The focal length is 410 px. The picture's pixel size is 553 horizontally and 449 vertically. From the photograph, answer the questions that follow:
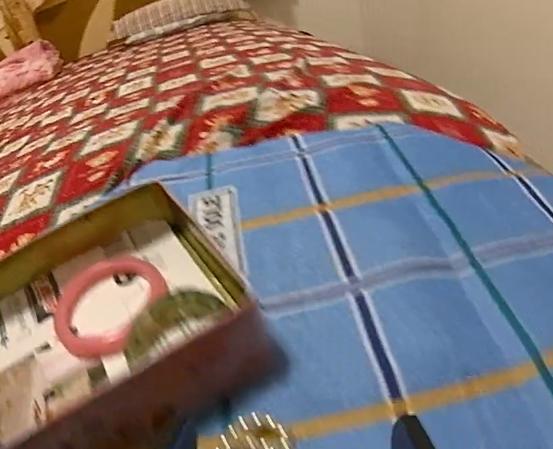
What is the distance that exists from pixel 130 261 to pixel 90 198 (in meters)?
0.177

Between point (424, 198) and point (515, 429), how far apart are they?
0.171 meters

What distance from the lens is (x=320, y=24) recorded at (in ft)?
7.210

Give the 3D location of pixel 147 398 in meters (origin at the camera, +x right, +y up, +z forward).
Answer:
(-0.056, -0.072, 0.157)

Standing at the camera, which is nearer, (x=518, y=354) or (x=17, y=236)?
(x=518, y=354)

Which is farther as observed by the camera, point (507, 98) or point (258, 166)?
point (507, 98)

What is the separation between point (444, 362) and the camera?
0.573 feet

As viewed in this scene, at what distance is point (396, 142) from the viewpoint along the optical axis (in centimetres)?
33.2

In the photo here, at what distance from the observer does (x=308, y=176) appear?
0.319 meters

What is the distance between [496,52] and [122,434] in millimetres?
1603

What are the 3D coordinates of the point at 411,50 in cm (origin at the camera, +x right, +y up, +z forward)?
(63.9, 89.5, 182.2)

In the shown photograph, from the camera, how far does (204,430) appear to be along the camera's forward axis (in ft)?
0.556

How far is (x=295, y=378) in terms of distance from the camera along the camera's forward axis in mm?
185

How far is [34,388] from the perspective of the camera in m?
0.197

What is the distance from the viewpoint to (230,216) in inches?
11.77

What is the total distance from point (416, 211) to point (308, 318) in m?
0.110

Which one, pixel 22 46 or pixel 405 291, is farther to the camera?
pixel 22 46

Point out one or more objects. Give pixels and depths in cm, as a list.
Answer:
- blue plaid cloth (534, 299): 19.0 cm
